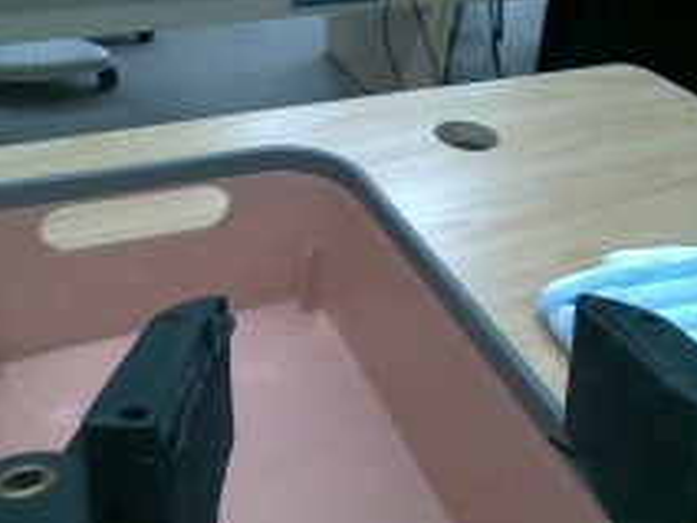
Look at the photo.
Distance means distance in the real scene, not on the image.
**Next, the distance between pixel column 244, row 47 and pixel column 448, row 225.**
186.2 centimeters

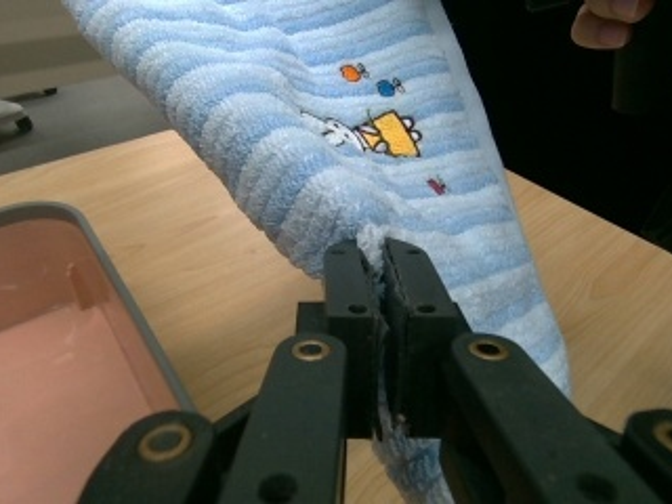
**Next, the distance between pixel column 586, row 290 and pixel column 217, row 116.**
35.9 centimeters

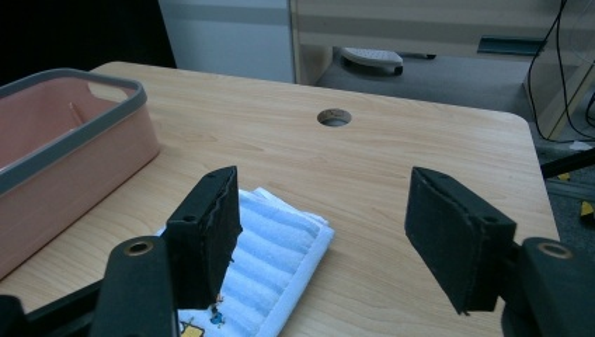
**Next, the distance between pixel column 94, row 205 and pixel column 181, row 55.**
156.7 centimeters

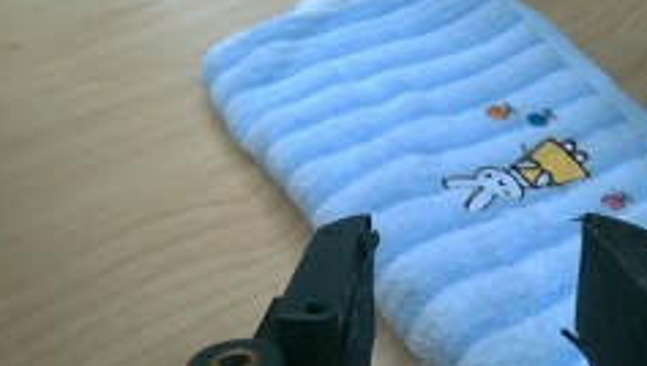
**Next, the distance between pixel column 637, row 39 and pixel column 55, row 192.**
28.0 centimeters

